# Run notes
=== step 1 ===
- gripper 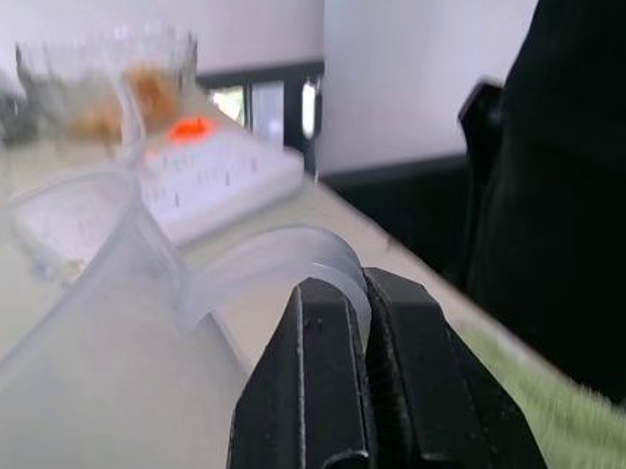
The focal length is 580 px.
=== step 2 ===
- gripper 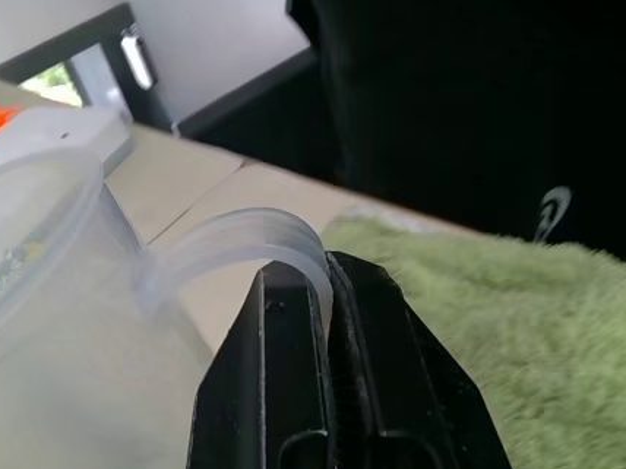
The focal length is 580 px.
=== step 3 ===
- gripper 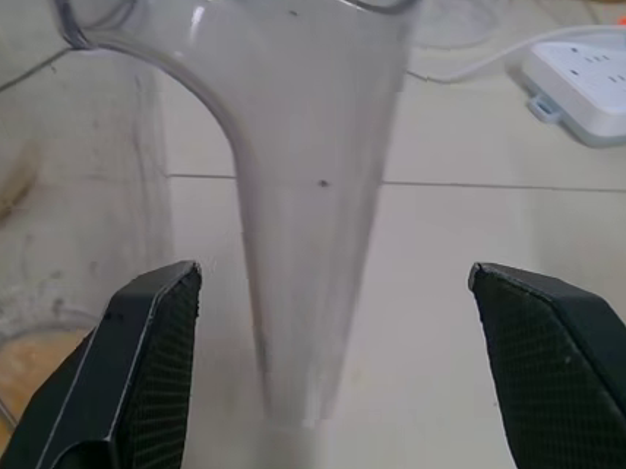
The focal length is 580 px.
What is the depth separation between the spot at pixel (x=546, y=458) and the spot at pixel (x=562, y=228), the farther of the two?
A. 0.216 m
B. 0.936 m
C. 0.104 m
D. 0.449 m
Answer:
A
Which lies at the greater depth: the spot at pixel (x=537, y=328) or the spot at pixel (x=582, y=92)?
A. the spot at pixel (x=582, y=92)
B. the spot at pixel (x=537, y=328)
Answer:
A
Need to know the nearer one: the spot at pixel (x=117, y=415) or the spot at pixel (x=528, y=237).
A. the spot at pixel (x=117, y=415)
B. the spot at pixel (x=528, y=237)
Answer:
A
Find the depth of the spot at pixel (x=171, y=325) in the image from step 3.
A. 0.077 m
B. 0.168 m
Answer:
A
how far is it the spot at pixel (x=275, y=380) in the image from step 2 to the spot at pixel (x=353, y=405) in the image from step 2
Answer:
0.009 m
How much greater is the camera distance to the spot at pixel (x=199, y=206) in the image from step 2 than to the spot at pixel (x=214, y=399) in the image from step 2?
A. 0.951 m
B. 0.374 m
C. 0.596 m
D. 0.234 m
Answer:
D
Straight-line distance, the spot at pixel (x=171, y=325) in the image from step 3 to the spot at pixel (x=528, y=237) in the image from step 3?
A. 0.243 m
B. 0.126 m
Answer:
A
